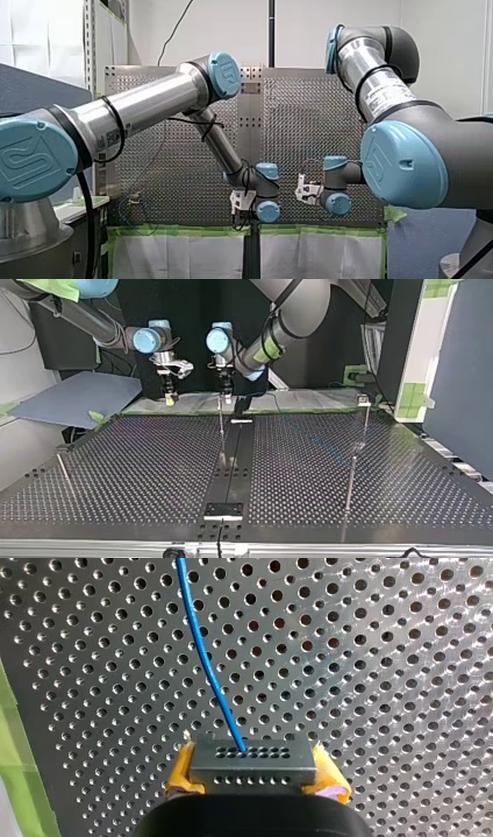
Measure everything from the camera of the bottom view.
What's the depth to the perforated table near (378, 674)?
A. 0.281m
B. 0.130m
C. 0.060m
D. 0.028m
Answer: A
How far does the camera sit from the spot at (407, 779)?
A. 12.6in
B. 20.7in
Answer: A
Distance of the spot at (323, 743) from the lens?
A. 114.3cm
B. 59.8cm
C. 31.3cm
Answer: C
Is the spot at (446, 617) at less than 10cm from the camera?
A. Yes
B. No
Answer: B
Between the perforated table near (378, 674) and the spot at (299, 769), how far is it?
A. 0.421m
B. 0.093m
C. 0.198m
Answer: C
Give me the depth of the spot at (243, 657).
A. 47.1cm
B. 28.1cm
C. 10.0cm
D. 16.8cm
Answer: B
